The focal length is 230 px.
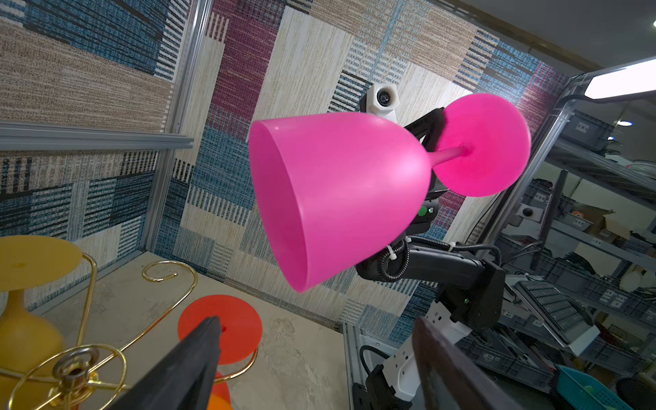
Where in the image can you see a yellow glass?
(21, 337)

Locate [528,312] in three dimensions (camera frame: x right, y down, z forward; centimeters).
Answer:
(66.3, 33.0, 71.0)

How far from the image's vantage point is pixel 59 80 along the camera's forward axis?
394 millimetres

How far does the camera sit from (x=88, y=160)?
1.654 feet

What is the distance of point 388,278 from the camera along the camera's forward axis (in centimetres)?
33.6

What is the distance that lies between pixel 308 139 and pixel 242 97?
661mm

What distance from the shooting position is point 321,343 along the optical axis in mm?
698

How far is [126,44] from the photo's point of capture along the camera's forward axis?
1.564ft

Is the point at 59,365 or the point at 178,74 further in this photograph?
the point at 178,74

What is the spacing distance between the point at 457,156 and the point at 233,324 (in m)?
0.244

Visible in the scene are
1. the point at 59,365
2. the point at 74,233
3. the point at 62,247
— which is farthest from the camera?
the point at 74,233

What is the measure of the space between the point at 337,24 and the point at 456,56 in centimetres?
33.5

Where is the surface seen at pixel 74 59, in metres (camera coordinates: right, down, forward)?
(-0.421, -0.228, 0.401)

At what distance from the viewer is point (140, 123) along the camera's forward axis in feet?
1.953

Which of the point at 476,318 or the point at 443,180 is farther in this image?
the point at 476,318

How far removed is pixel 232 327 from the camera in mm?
218

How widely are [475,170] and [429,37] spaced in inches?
23.63

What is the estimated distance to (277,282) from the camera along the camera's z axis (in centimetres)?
81.2
